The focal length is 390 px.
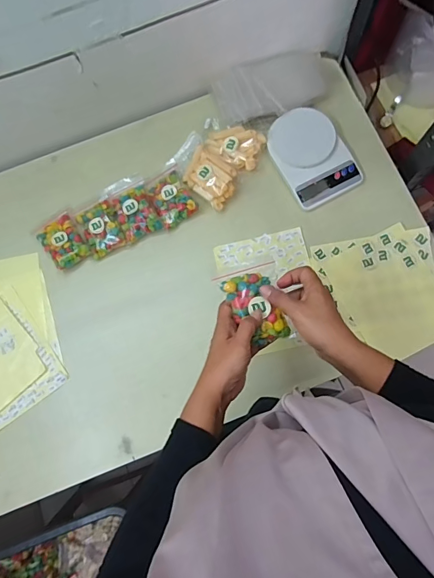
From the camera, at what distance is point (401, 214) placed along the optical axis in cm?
72.4

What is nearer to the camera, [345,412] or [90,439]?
[345,412]

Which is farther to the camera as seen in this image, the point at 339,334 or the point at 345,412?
the point at 339,334

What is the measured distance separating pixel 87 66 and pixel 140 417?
654mm

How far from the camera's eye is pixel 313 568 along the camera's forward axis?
0.214 meters

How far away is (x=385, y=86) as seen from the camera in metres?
0.868

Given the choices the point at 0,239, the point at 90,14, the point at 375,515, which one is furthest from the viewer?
the point at 0,239

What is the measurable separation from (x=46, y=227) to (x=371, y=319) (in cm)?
61.0

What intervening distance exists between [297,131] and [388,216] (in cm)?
23.1

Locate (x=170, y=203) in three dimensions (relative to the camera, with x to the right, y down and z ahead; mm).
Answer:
(-86, -157, 728)

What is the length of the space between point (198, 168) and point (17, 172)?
0.356m

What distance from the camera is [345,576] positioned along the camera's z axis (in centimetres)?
20.8

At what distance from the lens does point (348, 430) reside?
11.53 inches

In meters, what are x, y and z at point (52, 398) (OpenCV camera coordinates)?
(-0.288, 0.191, 0.684)

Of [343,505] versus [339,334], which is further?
[339,334]

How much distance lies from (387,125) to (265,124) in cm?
27.8

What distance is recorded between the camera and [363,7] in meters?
0.691

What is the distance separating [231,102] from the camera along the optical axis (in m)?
0.740

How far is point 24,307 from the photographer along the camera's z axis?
0.721 meters

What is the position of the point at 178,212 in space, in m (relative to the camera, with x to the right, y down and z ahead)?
(-0.071, -0.140, 0.723)

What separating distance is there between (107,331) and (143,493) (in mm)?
348

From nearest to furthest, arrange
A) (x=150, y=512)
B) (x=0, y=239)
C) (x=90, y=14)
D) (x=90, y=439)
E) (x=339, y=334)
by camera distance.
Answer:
1. (x=150, y=512)
2. (x=339, y=334)
3. (x=90, y=14)
4. (x=90, y=439)
5. (x=0, y=239)

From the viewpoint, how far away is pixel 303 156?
2.382 feet
